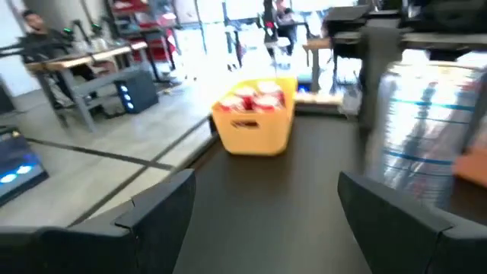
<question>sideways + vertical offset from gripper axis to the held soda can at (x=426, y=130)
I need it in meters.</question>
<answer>0.108 to the right, 0.006 up</answer>
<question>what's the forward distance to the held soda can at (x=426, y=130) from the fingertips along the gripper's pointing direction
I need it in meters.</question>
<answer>0.057</answer>
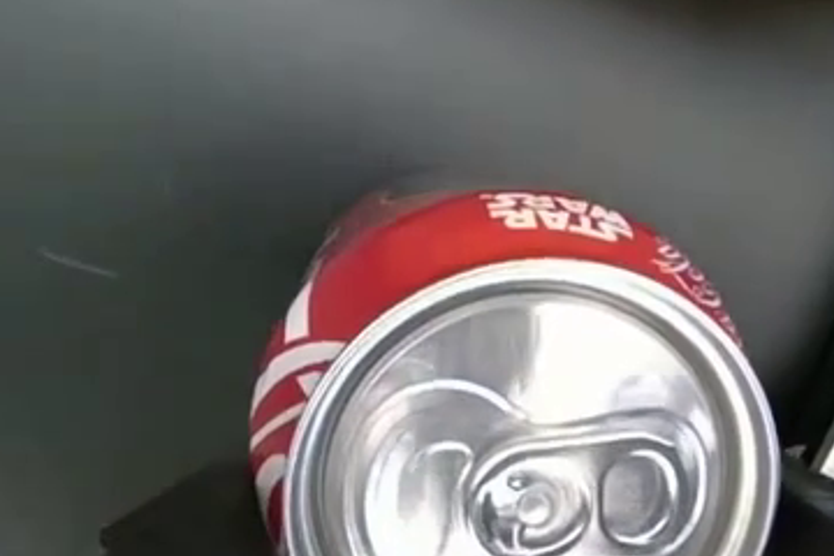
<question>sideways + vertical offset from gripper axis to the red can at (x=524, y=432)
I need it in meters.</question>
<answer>0.002 to the right, 0.019 up</answer>
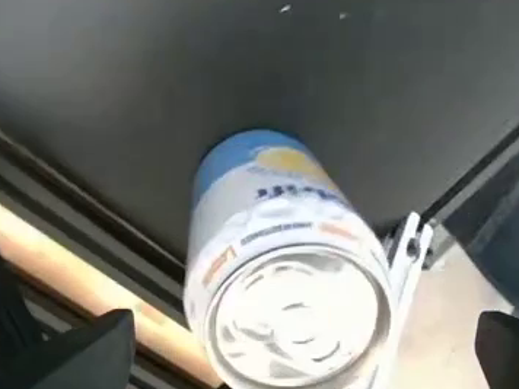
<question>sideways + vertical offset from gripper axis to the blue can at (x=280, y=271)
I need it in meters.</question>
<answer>0.006 to the left, 0.007 up</answer>
